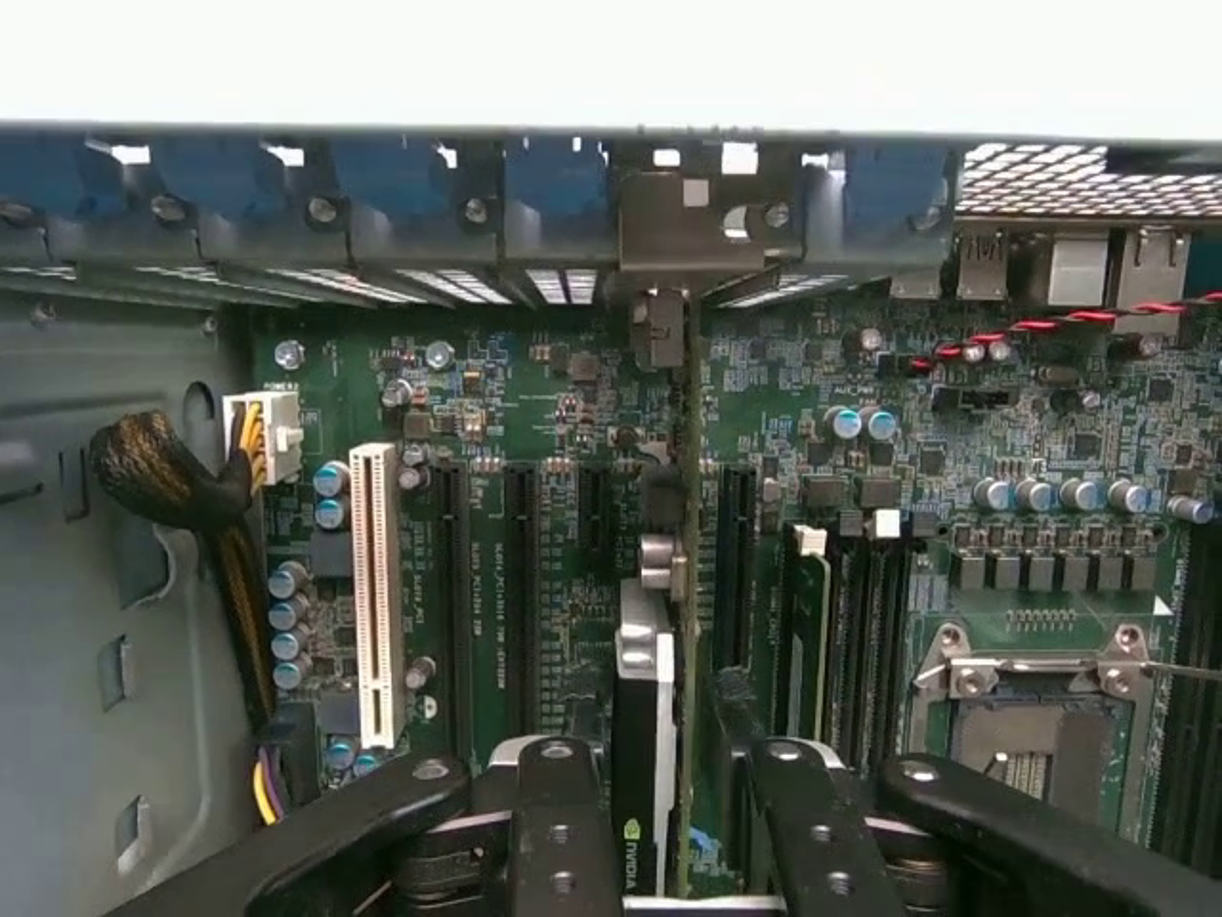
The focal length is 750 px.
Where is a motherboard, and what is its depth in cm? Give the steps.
Location: (951, 505)
Opposite edges: (271, 611), (1185, 571)
Span in pixels = √((1185 − 271)² + (611 − 571)²) = 915 px
Physical span ≈ 27.6 cm
Depth = focal length × physical span / span in pixels = 750 × 27.6 / 915 = 22.6 cm
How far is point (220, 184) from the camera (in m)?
0.09
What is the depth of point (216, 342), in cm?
20.6
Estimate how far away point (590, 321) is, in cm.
21.3
